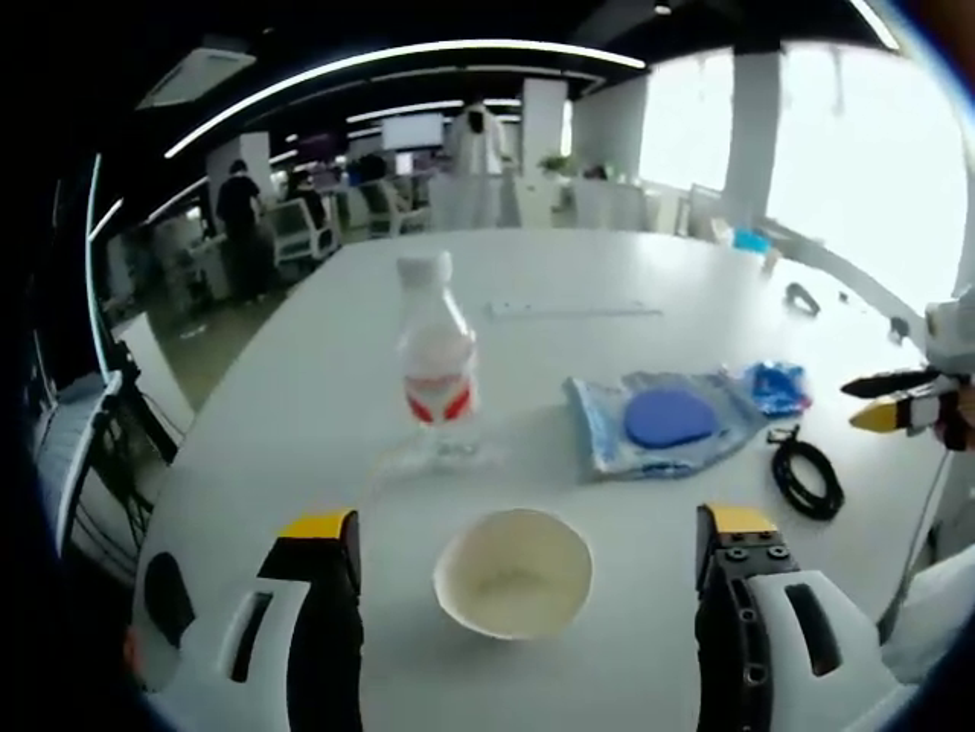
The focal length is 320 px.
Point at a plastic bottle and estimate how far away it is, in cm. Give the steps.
Pixel: (437, 342)
Opposite edges: (400, 356), (476, 354)
Size in pixels = sqrt((476 - 400)**2 + (356 - 354)**2) = 76 px
True size ~ 4.9 cm
Distance from the camera = focal length * true size / size in pixels = 320 * 4.9 / 76 = 20.6 cm
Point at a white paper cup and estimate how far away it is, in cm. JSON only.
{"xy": [512, 578], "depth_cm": 17.9}
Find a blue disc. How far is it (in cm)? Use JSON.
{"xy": [661, 418], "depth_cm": 29.9}
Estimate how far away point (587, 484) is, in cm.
25.6
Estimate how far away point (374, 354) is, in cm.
40.0
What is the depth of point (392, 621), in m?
0.159
